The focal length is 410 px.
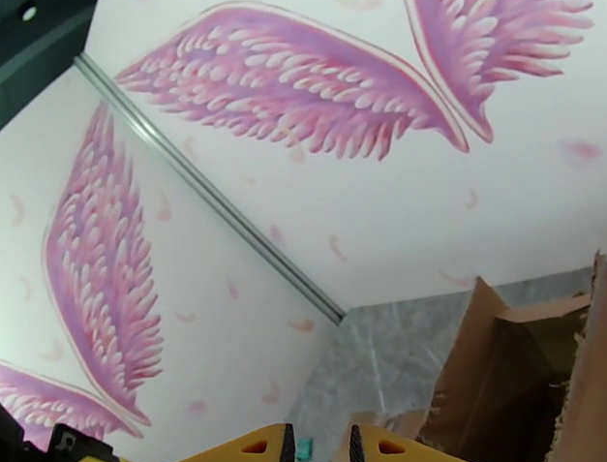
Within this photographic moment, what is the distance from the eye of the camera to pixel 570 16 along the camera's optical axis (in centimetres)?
32.1

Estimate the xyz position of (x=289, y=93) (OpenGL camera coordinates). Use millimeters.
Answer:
(-23, 223, -642)

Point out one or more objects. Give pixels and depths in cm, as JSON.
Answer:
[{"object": "pink-winged wall", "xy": [310, 106], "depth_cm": 63.7}]

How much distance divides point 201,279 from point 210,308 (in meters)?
0.069

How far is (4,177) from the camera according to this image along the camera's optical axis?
0.717m

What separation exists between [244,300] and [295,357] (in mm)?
193

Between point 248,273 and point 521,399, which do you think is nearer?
point 521,399

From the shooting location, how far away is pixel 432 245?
70.6cm

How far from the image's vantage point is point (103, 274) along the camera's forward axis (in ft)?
2.636

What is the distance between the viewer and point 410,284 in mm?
819

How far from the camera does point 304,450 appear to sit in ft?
2.331

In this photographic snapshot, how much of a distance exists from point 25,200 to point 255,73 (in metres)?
0.575

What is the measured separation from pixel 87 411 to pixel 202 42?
0.763 m

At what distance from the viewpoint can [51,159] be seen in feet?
2.589

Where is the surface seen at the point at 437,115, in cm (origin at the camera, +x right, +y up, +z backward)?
(18.1, 15.8, -52.4)

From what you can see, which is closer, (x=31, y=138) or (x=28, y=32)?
(x=31, y=138)

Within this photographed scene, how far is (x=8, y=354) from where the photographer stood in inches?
25.30

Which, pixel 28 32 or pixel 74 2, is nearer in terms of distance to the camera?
pixel 28 32
